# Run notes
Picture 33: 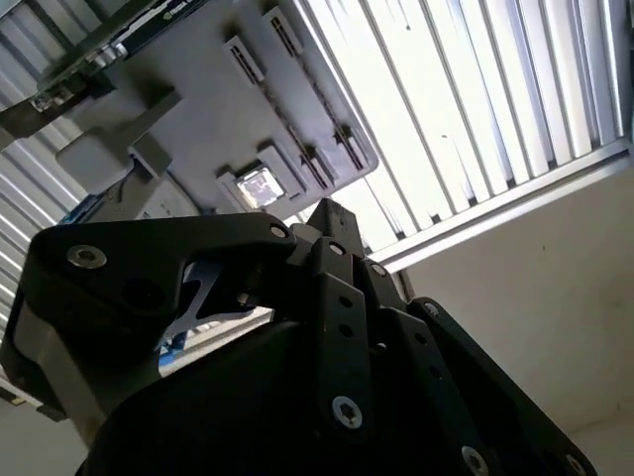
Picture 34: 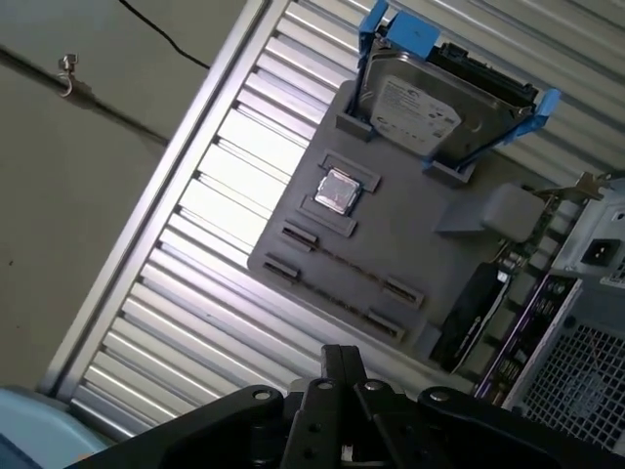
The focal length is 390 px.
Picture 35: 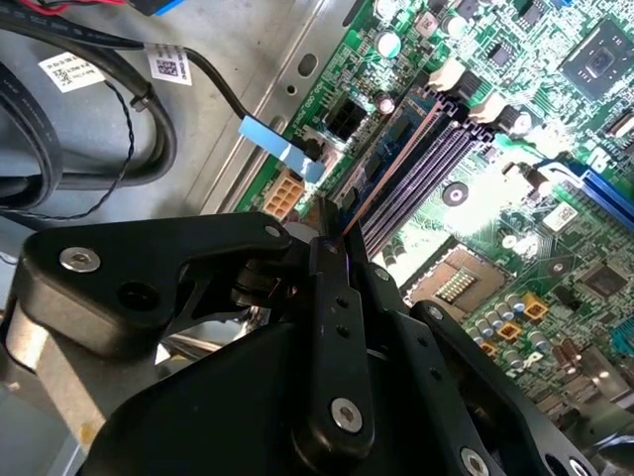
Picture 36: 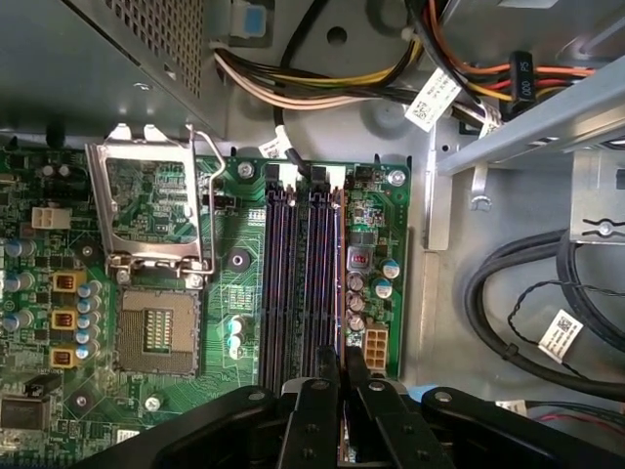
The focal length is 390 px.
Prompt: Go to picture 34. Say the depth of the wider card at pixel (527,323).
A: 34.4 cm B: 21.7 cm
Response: A: 34.4 cm

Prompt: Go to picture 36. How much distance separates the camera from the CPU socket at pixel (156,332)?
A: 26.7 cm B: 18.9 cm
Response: B: 18.9 cm

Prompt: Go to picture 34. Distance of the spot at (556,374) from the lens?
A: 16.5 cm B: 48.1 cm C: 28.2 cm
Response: C: 28.2 cm

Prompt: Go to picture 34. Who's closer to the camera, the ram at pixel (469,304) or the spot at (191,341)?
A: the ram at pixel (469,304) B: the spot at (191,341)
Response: A: the ram at pixel (469,304)

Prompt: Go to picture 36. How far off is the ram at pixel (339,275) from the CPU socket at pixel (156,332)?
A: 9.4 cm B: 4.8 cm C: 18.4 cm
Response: A: 9.4 cm

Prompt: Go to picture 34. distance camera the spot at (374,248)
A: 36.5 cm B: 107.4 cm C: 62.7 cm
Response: A: 36.5 cm

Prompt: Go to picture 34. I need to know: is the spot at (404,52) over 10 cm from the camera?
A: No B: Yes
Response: B: Yes

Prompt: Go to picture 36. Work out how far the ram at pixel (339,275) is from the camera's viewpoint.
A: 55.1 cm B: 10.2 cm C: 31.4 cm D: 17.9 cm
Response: D: 17.9 cm

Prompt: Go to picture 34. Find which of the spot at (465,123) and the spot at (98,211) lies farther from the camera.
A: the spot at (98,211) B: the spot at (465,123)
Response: A: the spot at (98,211)

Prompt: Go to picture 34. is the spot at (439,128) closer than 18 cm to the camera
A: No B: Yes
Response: A: No

